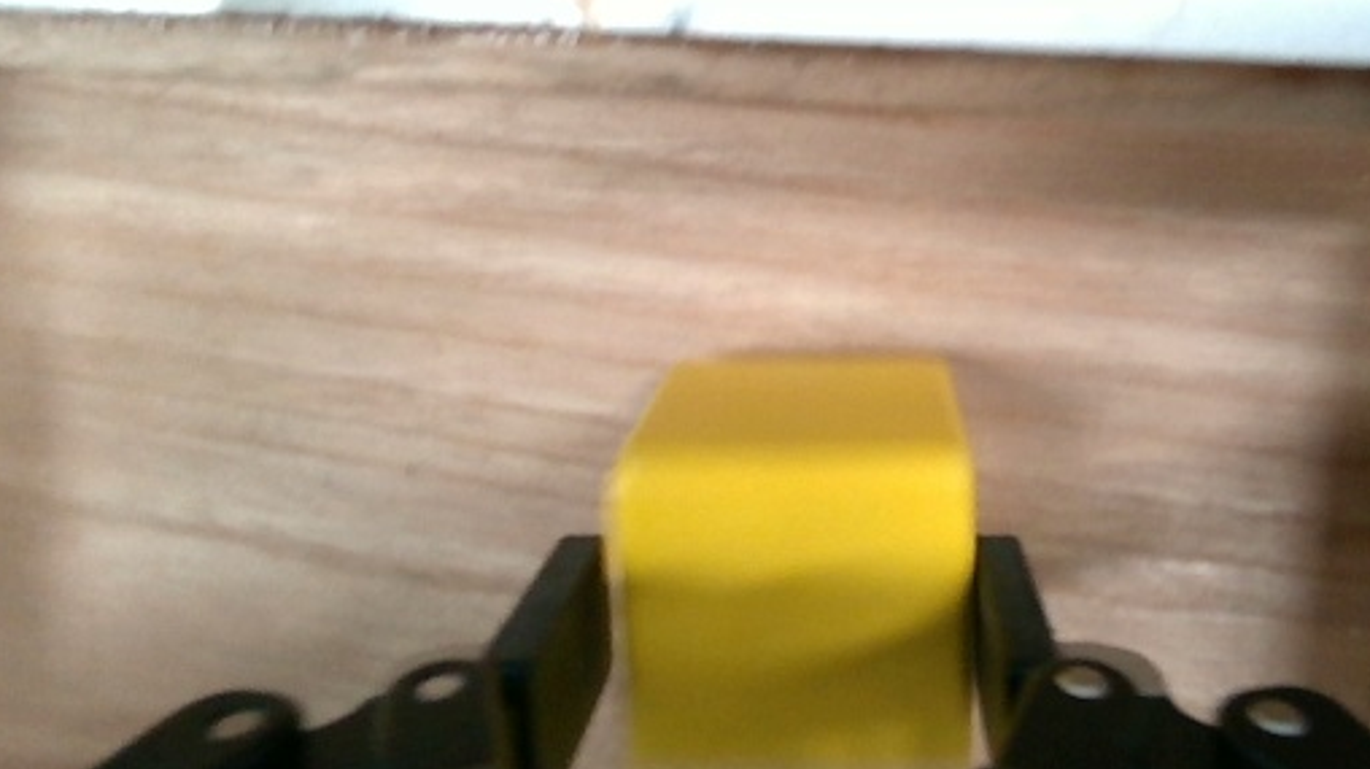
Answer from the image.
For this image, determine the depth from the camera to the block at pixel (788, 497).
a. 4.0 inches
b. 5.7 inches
b.
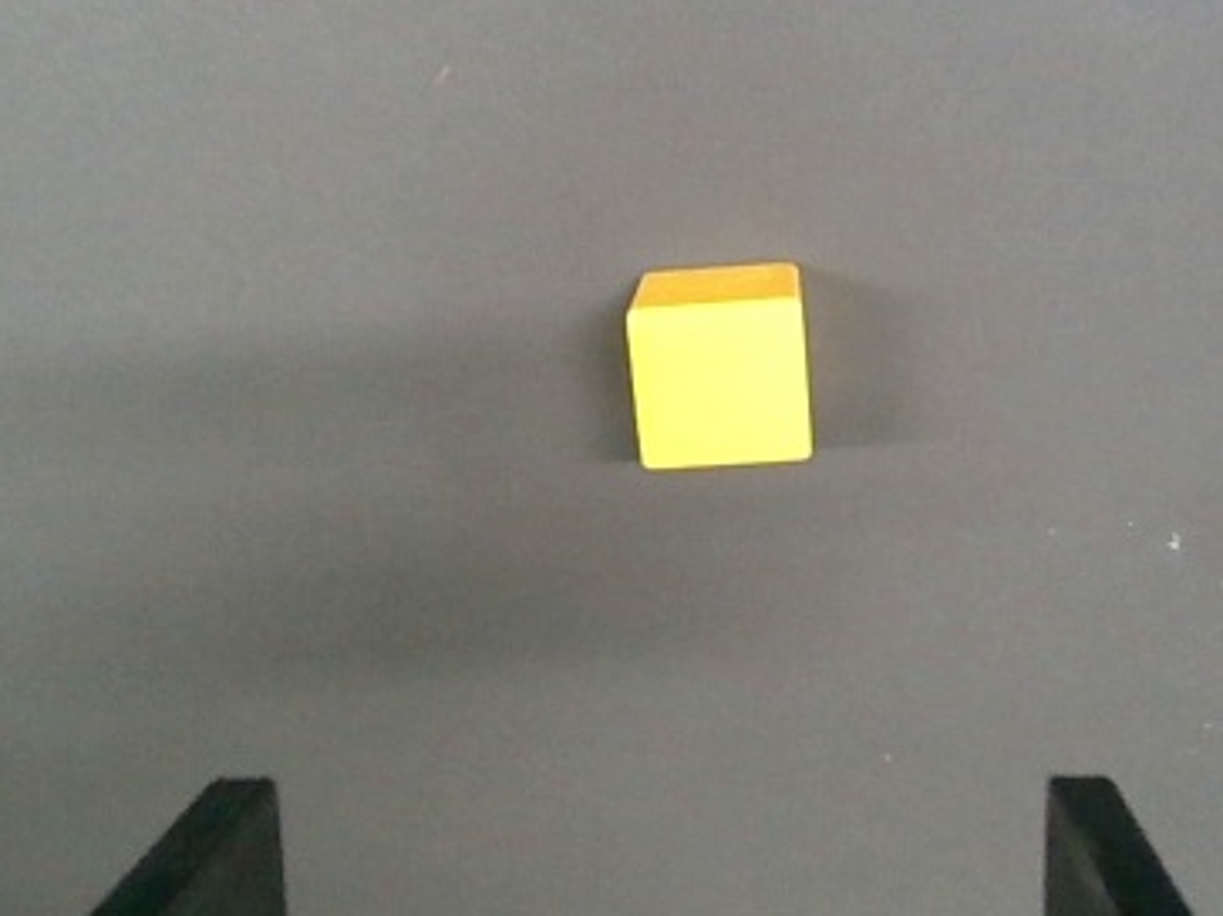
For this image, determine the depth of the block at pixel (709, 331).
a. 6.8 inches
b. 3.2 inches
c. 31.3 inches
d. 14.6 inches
d.
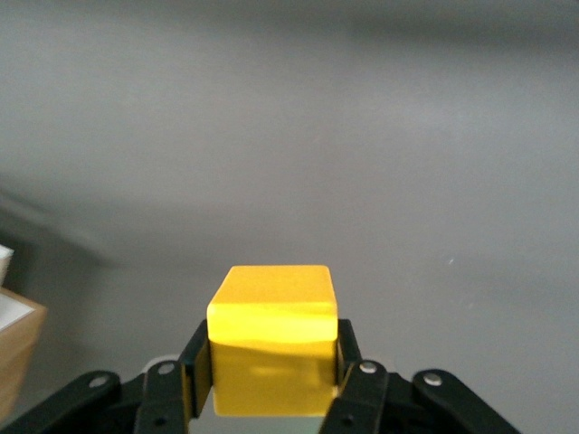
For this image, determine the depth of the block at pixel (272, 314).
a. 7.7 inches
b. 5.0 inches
b.
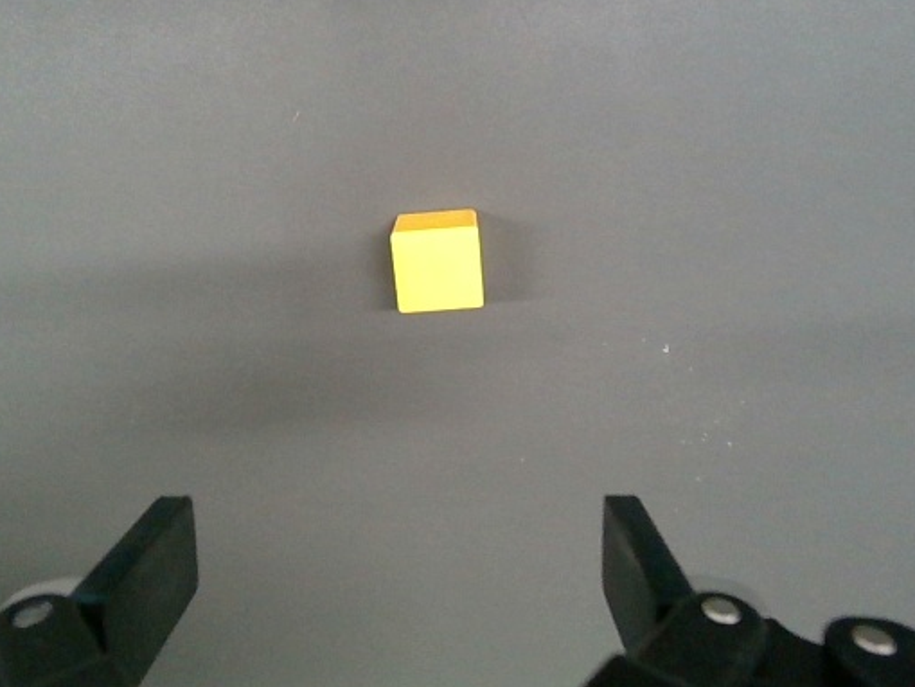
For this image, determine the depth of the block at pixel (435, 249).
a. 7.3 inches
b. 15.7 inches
b.
